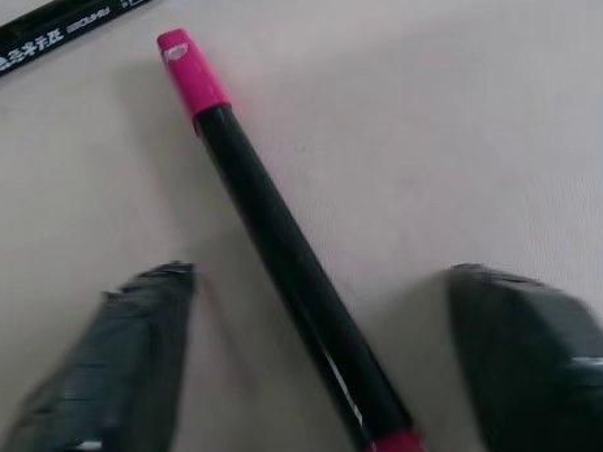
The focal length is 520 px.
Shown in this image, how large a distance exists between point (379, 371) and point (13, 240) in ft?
0.28

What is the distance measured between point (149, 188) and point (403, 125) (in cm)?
6.2

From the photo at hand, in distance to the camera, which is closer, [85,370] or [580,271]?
[85,370]

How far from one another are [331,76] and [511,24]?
0.05 m

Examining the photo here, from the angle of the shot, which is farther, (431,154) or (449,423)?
(431,154)

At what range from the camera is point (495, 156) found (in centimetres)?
11.9

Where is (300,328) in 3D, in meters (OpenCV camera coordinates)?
(0.000, 0.019, 0.096)

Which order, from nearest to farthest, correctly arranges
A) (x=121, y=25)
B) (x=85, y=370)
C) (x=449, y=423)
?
(x=85, y=370) → (x=449, y=423) → (x=121, y=25)

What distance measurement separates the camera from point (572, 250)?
0.11m

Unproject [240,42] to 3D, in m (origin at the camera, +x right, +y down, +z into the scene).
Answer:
(-0.017, -0.051, 0.143)

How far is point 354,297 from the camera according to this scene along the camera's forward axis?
10.3cm

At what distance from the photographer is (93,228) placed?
0.11 meters

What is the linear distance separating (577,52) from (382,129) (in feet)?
0.19

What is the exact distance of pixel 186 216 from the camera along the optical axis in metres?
0.11

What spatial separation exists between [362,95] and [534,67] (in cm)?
4.4

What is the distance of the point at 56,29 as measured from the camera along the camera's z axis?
0.471 ft

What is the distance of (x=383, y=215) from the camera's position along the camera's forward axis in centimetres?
11.2

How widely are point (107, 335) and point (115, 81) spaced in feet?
0.30

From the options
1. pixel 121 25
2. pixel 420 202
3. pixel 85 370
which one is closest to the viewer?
pixel 85 370

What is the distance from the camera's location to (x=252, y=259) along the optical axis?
10.9 cm

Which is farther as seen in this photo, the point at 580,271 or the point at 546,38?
the point at 546,38

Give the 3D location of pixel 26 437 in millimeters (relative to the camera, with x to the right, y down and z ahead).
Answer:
(-31, 24, 55)

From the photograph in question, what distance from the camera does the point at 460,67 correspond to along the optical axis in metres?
0.14
